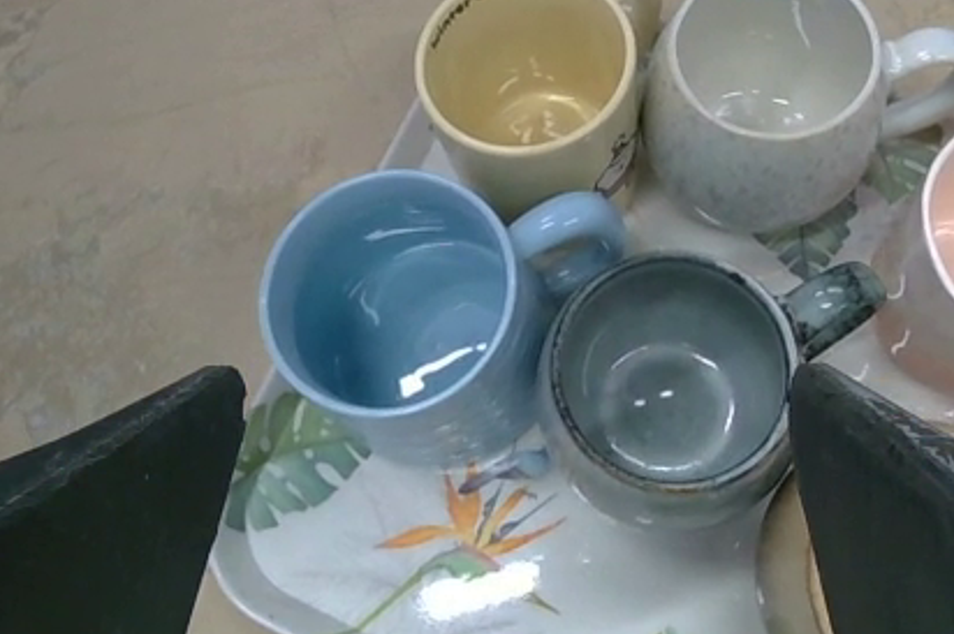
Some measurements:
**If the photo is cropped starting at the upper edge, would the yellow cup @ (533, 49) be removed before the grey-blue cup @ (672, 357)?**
yes

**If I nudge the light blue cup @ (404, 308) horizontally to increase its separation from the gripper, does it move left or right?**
left

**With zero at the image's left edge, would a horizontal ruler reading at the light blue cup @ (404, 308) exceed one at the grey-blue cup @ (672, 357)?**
no

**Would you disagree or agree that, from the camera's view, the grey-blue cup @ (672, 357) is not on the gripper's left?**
agree

